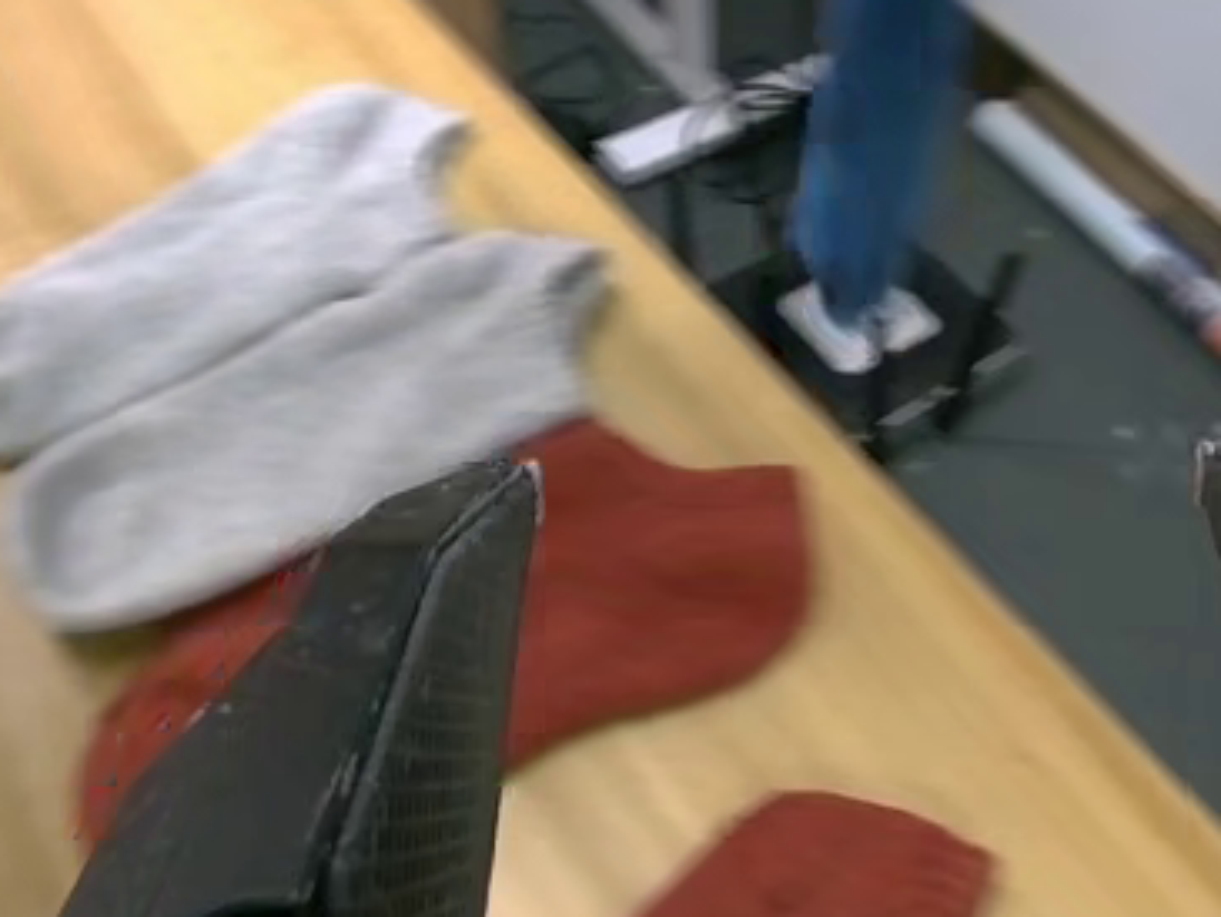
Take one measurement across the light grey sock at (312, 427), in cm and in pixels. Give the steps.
True size ≈ 18.7 cm
Edges: (18, 579), (602, 280)
Apparent size = √((602 - 18)² + (579 - 280)²) = 656 px
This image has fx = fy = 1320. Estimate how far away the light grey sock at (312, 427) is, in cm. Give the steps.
Depth = focal length × true size / apparent size = 1320 × 18.7 / 656 = 37.6 cm
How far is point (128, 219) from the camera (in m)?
0.430
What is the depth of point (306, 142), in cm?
45.9
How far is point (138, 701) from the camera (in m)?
0.328
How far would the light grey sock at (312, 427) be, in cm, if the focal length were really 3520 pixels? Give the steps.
Depth = focal length × true size / apparent size = 3520 × 18.7 / 656 = 100.3 cm
